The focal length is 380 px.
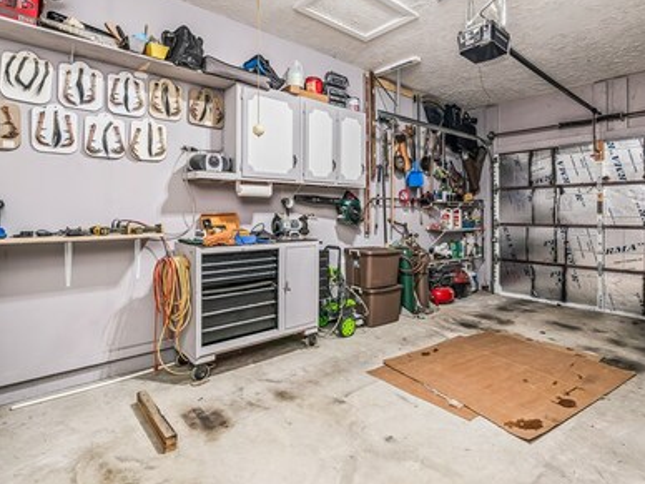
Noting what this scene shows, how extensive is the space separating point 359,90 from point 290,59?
1080 millimetres

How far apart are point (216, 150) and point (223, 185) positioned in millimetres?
332

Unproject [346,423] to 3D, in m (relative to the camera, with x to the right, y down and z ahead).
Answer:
(0.17, 1.08, 2.42)

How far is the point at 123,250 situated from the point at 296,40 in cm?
270

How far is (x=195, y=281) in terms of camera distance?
3.03 metres

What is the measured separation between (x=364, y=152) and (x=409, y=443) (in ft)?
10.2

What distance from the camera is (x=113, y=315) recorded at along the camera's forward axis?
321 centimetres

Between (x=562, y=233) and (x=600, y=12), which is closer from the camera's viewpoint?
(x=600, y=12)

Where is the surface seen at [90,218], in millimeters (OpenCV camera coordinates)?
(-1721, -206, 3023)

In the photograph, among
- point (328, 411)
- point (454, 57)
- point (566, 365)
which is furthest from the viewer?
point (454, 57)

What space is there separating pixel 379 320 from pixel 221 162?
248 cm

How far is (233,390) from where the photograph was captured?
2.91 meters

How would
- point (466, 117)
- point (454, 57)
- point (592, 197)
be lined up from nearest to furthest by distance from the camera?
point (454, 57)
point (592, 197)
point (466, 117)

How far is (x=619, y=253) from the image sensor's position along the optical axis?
15.5 ft

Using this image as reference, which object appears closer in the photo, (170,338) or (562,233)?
(170,338)

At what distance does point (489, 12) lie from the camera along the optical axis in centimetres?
302

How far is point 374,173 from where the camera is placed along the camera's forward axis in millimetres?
4888

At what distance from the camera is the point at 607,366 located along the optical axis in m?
3.07

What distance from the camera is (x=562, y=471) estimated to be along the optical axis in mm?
1913

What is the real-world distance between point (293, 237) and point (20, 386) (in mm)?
2219

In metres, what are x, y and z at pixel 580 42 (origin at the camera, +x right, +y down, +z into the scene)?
(2.75, -2.12, 3.50)

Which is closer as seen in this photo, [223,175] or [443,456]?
[443,456]

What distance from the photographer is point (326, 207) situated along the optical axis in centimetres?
446
